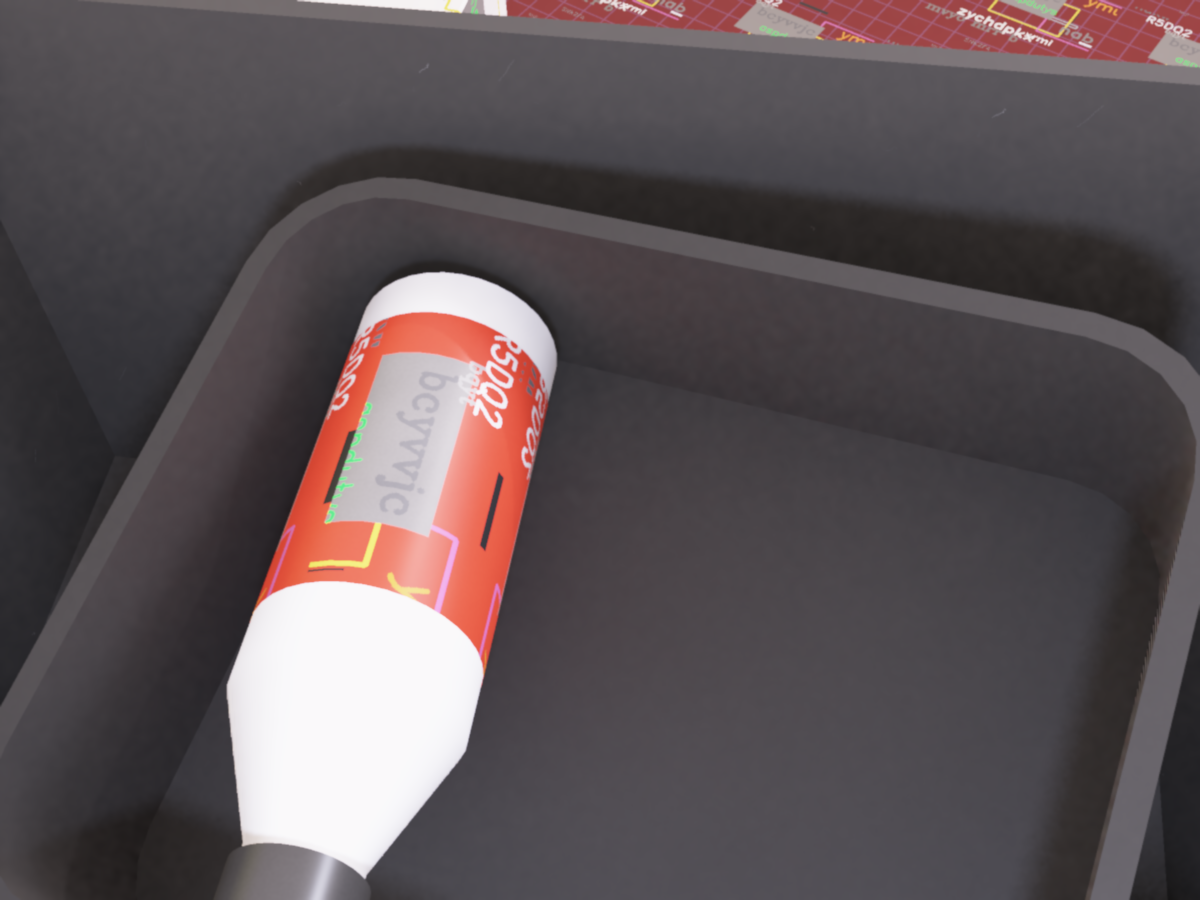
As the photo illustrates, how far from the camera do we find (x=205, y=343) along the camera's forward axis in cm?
37.7

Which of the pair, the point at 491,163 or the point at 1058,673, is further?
the point at 491,163

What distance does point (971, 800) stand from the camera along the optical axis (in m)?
0.355

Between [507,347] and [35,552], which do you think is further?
[35,552]

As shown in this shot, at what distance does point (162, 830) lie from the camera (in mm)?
394

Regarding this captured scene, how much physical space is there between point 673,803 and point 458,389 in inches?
4.45

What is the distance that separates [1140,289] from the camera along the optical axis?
0.434 metres

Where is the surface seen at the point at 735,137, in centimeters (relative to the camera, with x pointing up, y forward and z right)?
(8.4, 41.1, 3.7)

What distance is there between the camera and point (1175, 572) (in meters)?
0.299

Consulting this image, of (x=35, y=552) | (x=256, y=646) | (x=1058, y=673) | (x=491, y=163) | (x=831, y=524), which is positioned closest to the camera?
(x=256, y=646)

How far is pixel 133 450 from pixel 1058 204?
353 millimetres

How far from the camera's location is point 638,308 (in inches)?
15.39

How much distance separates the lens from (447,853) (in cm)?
37.5

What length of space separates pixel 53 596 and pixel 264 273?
222 mm

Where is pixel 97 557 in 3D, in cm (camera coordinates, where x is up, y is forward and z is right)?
(-2.5, 35.4, -11.7)

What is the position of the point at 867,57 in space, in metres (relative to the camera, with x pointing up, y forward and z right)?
(0.099, 0.384, 0.067)

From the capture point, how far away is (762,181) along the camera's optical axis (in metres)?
0.422

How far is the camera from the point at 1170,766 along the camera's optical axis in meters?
0.487

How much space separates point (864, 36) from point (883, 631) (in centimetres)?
189.0

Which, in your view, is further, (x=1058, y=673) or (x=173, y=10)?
(x=173, y=10)

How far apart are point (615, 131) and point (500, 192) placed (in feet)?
0.143

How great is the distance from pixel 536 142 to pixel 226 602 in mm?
151

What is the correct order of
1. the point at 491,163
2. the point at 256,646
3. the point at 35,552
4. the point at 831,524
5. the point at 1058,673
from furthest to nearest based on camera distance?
the point at 35,552 → the point at 491,163 → the point at 831,524 → the point at 1058,673 → the point at 256,646
